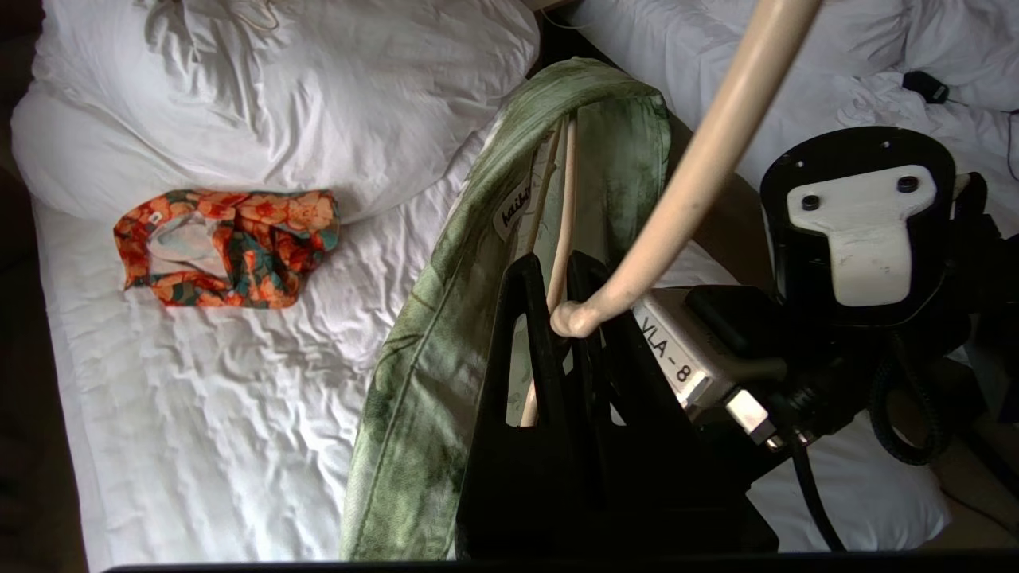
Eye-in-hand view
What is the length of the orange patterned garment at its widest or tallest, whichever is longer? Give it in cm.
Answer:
about 44.4 cm
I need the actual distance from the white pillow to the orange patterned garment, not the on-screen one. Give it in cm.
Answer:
about 29.7 cm
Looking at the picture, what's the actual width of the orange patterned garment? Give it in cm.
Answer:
about 22.8 cm
